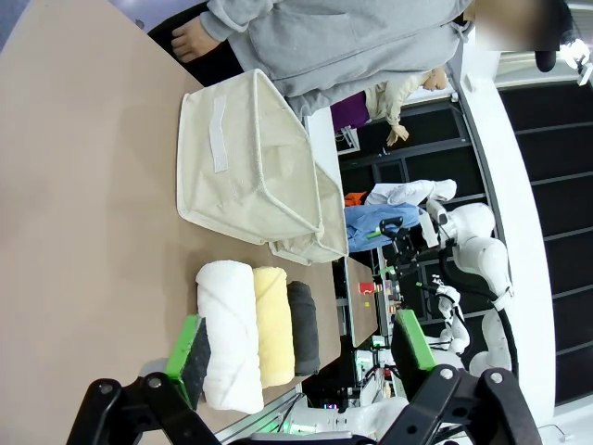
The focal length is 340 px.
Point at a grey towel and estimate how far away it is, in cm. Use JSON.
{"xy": [306, 340], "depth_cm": 68.8}
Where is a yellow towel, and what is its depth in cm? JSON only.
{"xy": [274, 324], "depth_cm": 56.3}
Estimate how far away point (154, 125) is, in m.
0.433
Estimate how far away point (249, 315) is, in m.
0.450
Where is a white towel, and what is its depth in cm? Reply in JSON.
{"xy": [225, 282], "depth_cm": 44.1}
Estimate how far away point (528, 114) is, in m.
3.441
